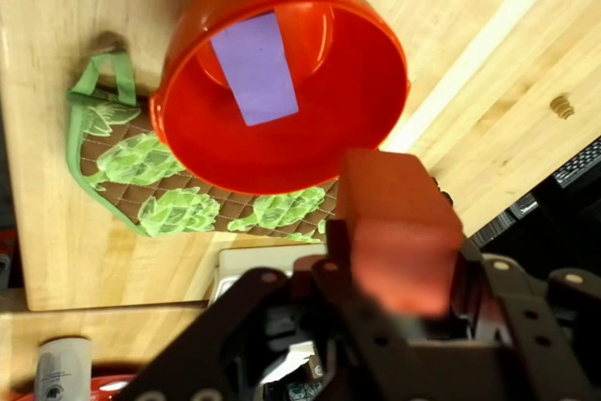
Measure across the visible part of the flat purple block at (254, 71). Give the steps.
Real size ~ 3.7 cm
Opposite edges: (226, 80), (286, 61)
Apparent size = sqrt((286 - 226)**2 + (80 - 61)**2) = 63 px
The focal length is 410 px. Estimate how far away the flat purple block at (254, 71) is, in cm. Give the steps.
Distance from the camera = focal length * real size / apparent size = 410 * 3.7 / 63 = 24.1 cm
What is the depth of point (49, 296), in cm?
43.8
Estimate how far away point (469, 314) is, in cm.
13.8
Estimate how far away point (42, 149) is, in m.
0.284
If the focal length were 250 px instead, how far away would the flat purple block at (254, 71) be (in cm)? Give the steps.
Distance from the camera = focal length * real size / apparent size = 250 * 3.7 / 63 = 14.7 cm
